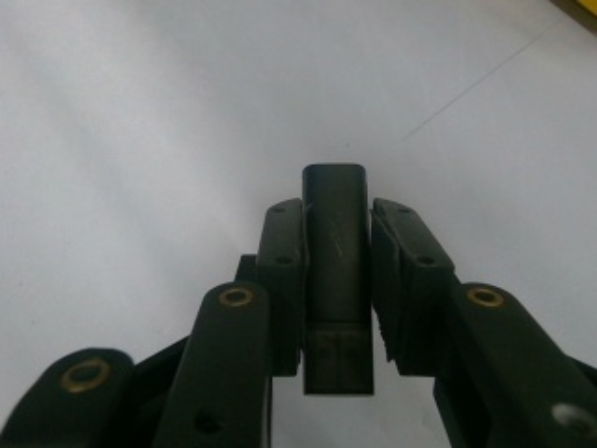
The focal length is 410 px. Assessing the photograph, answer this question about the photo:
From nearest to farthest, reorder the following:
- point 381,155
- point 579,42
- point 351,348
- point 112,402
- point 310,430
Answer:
point 112,402 < point 351,348 < point 310,430 < point 381,155 < point 579,42

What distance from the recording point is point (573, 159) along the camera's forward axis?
0.494ft

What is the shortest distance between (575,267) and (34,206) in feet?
0.610

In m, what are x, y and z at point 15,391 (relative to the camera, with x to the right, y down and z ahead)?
(-0.083, 0.049, 0.120)

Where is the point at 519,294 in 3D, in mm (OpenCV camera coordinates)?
(74, 23, 133)

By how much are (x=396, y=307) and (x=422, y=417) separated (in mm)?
64

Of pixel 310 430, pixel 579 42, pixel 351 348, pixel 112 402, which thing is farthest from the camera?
pixel 579 42

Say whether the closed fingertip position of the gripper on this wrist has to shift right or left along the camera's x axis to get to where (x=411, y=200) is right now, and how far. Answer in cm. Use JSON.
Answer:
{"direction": "right", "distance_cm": 2.9}

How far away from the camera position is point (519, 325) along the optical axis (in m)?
0.062

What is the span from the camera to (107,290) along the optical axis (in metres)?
0.130

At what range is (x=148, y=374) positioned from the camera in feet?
0.209

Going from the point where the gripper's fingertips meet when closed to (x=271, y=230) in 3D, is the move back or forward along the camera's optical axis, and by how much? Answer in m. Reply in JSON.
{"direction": "back", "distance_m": 0.026}

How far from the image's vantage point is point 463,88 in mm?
160

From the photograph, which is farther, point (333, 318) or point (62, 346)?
point (62, 346)

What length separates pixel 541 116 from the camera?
6.15 inches

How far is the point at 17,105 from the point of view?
151 mm

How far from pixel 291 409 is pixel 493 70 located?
15.0 cm

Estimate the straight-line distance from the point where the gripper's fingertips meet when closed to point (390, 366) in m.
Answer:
0.043

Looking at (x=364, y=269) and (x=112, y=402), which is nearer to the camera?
(x=112, y=402)

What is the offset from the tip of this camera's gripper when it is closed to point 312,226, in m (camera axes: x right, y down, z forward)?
(-0.008, -0.006, -0.022)

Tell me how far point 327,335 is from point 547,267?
0.098 metres

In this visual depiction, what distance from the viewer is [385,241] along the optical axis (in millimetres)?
83

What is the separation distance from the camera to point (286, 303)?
74 millimetres

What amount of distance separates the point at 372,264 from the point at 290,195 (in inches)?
2.41

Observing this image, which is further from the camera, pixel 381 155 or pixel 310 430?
pixel 381 155

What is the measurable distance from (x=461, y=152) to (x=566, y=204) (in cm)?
4.1

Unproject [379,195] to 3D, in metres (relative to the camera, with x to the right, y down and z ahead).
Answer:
(0.029, -0.010, 0.144)
